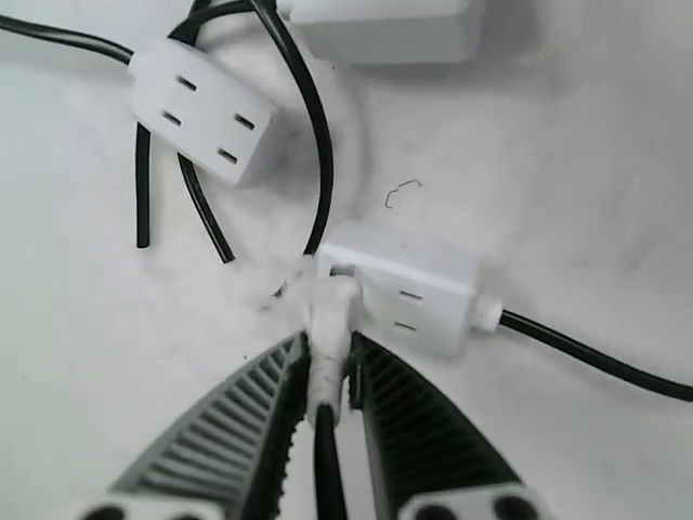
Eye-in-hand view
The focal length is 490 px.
Relative to the camera, is the spot at [556, 365] nearer than the spot at [21, 196]? -> Yes.
How much depth separates the spot at [247, 373] from the spot at [183, 278]? -> 9.7 cm.
When you look at this photo, can you tell me which of the two, the spot at [635, 47] or the spot at [277, 451], is positioned farther away from the camera that took it? -> The spot at [635, 47].
Depth reading at the white socket block seen at [418, 287]? -> 15.1 cm.
